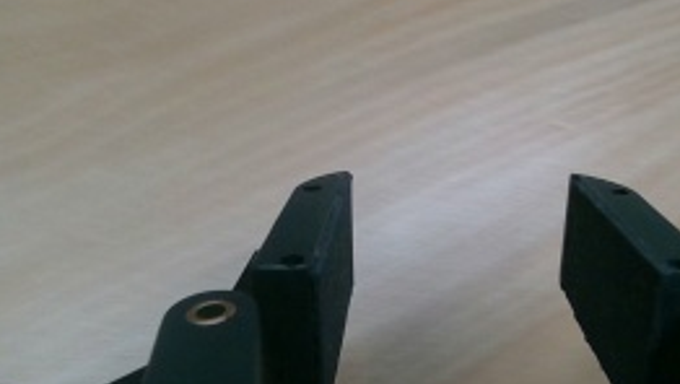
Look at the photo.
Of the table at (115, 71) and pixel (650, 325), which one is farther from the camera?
table at (115, 71)
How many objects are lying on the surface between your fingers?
None
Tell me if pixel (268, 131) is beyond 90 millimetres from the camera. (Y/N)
Y
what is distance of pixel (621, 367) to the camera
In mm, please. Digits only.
78
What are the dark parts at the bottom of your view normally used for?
Gripping and holding objects
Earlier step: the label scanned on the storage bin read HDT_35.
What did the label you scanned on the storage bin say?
The label on the storage bin read HDT_35.
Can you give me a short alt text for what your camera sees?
Two black gripper fingers sit open above a bare, pale wood-grain surface.
